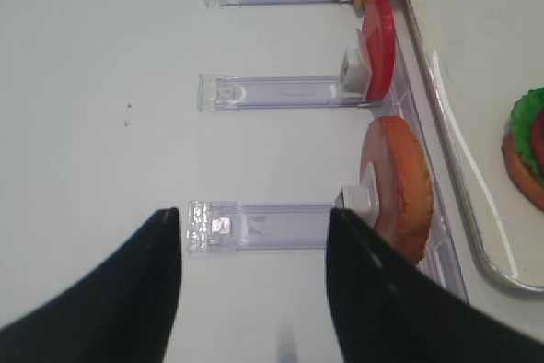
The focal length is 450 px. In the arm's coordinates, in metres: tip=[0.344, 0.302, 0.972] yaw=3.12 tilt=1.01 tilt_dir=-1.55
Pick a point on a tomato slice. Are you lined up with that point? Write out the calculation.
Tomato slice: at (379, 21)
Going straight down, the gripper lands at: (270, 357)
Gap right in the picture ≈ 0.091 m
Gap up in the picture ≈ 0.215 m
Picture right, in the arm's axes = (cos(yaw), sin(yaw)) = (cos(3.12), sin(3.12)) = (-1.000, 0.022)
Picture up, in the arm's axes = (-sin(yaw), cos(yaw)) = (-0.022, -1.000)
Move = gap right * picture right + gap up * picture up = 0.091 * (-1.000, 0.022) + 0.215 * (-0.022, -1.000) = (-0.096, -0.213) m
New position = tip + move = (0.344, 0.302) + (-0.096, -0.213) = (0.248, 0.089) m
Distance to move = sqrt((-0.096)^2 + (-0.213)^2) = 0.234 m
Lined up (within 0.02 m)? 0.234 >= 0.02, so no
